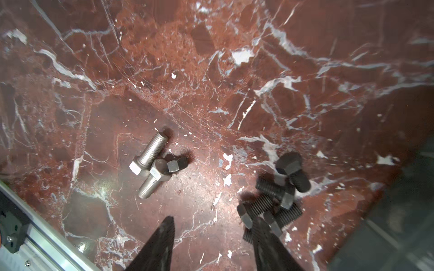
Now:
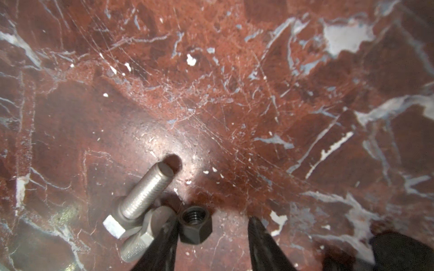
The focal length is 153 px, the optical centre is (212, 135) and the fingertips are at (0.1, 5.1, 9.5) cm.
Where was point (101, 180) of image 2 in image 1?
[126, 151]
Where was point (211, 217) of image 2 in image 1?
[191, 163]
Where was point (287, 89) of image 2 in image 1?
[220, 84]
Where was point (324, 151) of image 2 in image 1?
[243, 113]
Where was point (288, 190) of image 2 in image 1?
[230, 138]
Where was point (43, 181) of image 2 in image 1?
[91, 159]
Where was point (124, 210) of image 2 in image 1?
[141, 160]
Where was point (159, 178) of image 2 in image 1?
[160, 138]
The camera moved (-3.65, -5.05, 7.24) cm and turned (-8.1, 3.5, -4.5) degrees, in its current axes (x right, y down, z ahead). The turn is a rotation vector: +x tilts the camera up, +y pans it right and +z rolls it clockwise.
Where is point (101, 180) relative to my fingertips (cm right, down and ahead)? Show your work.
In image 1: (126, 151)
Lens distortion: small
With the camera's turn undone = (126, 151) rotated by (8.1, -3.5, 4.5) degrees = (113, 122)
Disparity in y = 122 − 180 = -58 px
Pixels from centre = 122 − 135 = -13 px
Depth = (focal length × move down − pixels from centre × move ahead) / disparity = (153 × (-5.05) − (-13) × 7.24) / (-58) = (-772.65 − (-94.12)) / (-58) = -678.53 / (-58) = 11.7 cm
Right of the camera ≈ -8.5 cm
Down from the camera ≈ 3.2 cm
Offset = (right, down, depth) − fingertips = (-8.5, 3.2, 11.7) − (0.1, 5.1, 9.5) = (-8.6, -1.9, 2.2) cm
Between the fingers? no
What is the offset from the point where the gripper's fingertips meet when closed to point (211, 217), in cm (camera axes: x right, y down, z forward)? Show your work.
In image 1: (191, 163)
Lens distortion: small
With the camera's turn undone = (191, 163) rotated by (8.1, -3.5, 4.5) degrees = (180, 139)
Disparity in y = 139 − 217 = -78 px
Pixels from centre = 139 − 135 = 4 px
Depth = (focal length × move down − pixels from centre × move ahead) / disparity = (153 × (-5.05) − 4 × 7.24) / (-78) = (-772.65 − 28.96) / (-78) = -801.61 / (-78) = 10.3 cm
Right of the camera ≈ 0.0 cm
Down from the camera ≈ 5.2 cm
Offset = (right, down, depth) − fingertips = (0.0, 5.2, 10.3) − (0.1, 5.1, 9.5) = (-0.1, 0.1, 0.8) cm
Between the fingers? maybe
